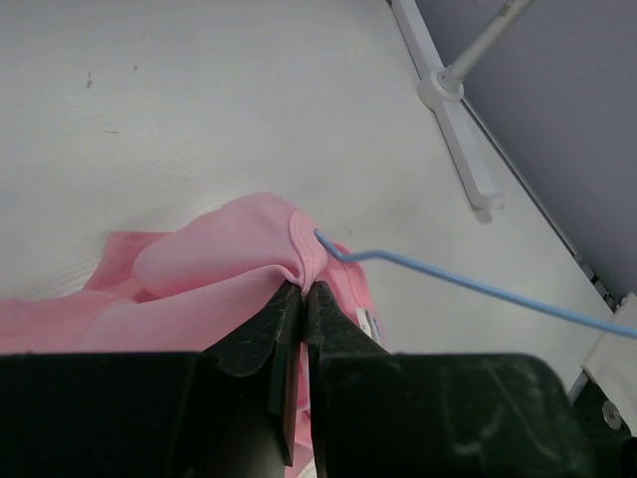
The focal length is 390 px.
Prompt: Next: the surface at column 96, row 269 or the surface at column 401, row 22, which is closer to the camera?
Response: The surface at column 96, row 269

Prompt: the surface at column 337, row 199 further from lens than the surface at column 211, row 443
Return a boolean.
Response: True

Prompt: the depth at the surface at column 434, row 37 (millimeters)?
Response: Around 622 millimetres

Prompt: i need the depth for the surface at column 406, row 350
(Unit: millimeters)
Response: Around 367 millimetres

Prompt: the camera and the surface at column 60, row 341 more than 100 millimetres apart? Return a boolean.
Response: True

